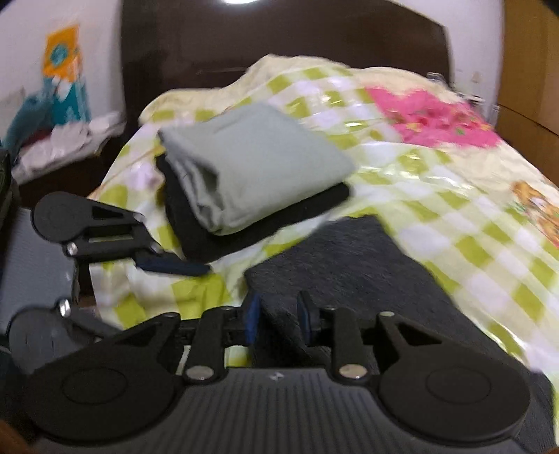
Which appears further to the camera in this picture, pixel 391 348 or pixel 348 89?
pixel 348 89

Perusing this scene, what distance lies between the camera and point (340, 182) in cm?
36.0

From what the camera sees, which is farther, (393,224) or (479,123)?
(479,123)

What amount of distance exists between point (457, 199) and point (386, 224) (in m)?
0.201

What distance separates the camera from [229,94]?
0.699m

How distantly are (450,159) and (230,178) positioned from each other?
0.505m

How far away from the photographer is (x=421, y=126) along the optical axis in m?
0.655

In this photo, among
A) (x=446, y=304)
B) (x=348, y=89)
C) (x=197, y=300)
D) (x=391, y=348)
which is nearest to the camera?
(x=391, y=348)

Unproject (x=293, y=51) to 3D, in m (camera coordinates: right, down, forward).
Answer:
(0.063, -0.652, 0.759)

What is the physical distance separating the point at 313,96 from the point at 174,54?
1.572 feet

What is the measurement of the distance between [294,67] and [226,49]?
254 mm

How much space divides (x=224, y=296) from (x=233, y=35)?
84.5cm

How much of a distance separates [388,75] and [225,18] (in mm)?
584

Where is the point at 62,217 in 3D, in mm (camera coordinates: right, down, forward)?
(-132, -11, 122)

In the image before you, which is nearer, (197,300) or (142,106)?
(197,300)

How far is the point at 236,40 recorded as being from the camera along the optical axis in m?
0.686

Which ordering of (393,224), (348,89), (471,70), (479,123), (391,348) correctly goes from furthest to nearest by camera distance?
(471,70)
(479,123)
(348,89)
(393,224)
(391,348)

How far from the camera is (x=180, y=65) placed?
671 mm

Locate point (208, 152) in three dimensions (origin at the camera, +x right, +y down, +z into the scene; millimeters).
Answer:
(-80, -100, 297)

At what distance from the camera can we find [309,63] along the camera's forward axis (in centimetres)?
65.3

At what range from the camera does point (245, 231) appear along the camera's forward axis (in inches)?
11.70

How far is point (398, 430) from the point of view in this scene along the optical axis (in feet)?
0.120

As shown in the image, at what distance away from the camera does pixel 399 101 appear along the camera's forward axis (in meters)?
0.682
